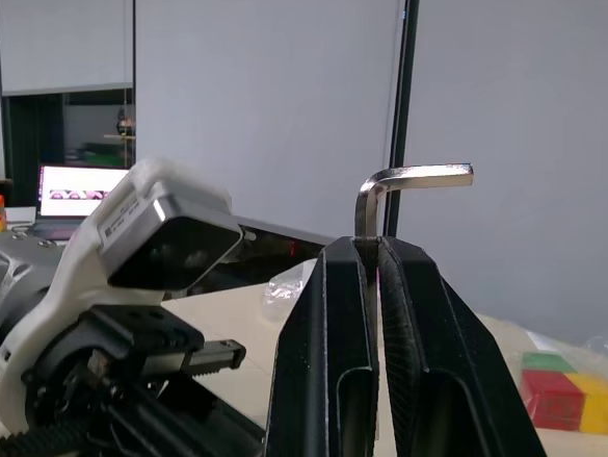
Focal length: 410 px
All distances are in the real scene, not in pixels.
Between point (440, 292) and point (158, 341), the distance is 0.107 meters.
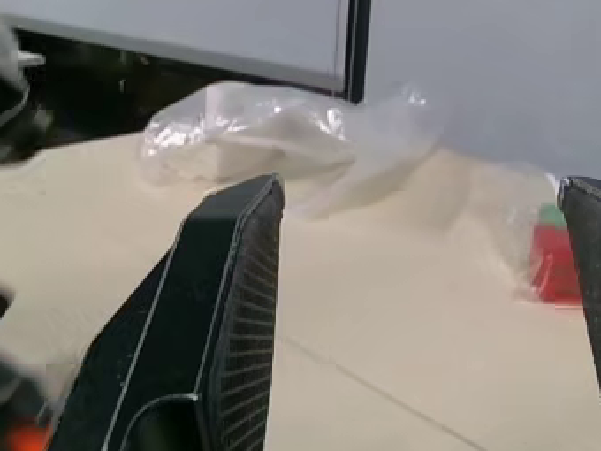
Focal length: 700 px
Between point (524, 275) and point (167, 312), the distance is 0.442 meters.
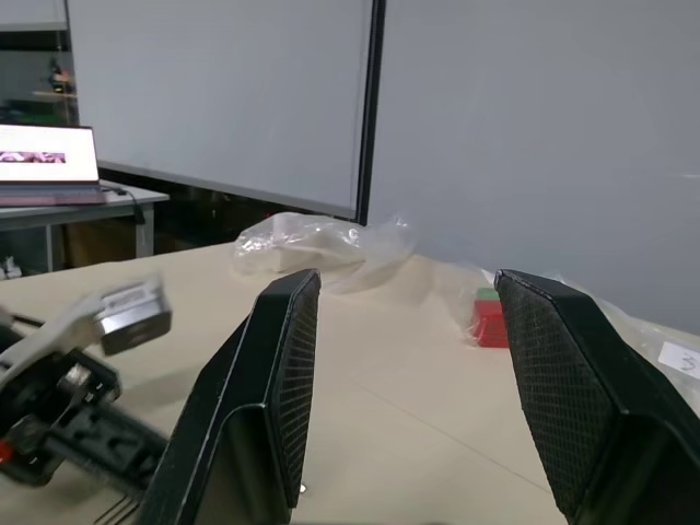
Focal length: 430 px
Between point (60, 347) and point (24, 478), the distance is 0.059 meters.
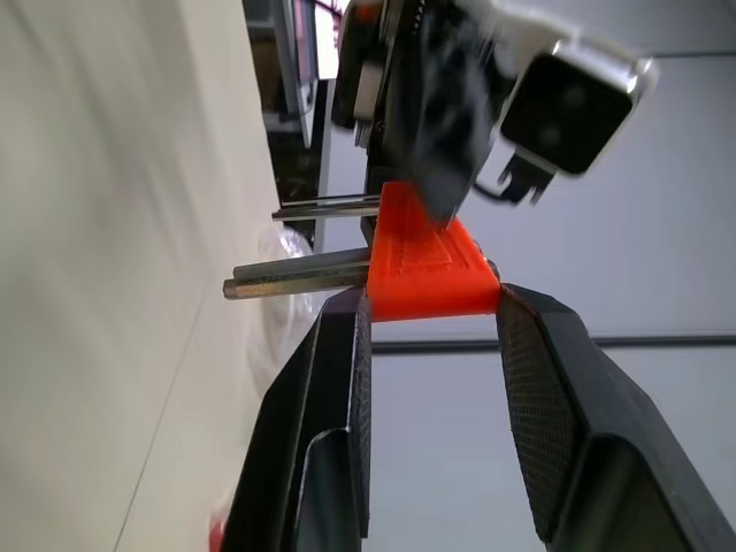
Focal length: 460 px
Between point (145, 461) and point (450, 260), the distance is 0.314 meters.
